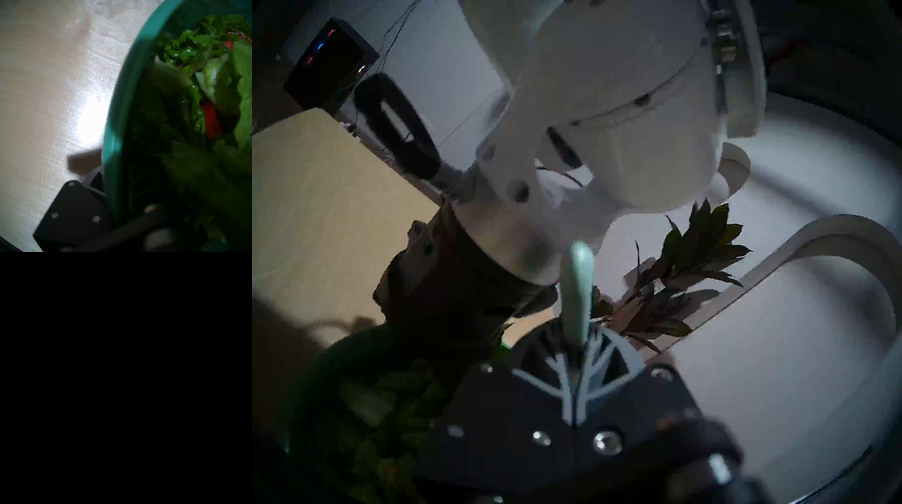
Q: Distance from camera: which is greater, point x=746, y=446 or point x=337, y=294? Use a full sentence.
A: Between point x=746, y=446 and point x=337, y=294, the object deeper in the scene is point x=746, y=446.
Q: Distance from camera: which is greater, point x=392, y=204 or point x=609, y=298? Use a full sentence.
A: Between point x=392, y=204 and point x=609, y=298, the object deeper in the scene is point x=609, y=298.
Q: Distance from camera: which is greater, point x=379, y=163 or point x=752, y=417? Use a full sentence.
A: Between point x=379, y=163 and point x=752, y=417, the object deeper in the scene is point x=752, y=417.
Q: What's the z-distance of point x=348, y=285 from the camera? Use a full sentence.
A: The camera is separated from point x=348, y=285 by 20.7 centimeters.
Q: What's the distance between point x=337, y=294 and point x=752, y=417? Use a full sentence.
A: From point x=337, y=294 to point x=752, y=417 it is 154.8 centimeters.
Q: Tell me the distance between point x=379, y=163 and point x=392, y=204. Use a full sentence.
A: The straight-line distance between point x=379, y=163 and point x=392, y=204 is 10.0 centimeters.
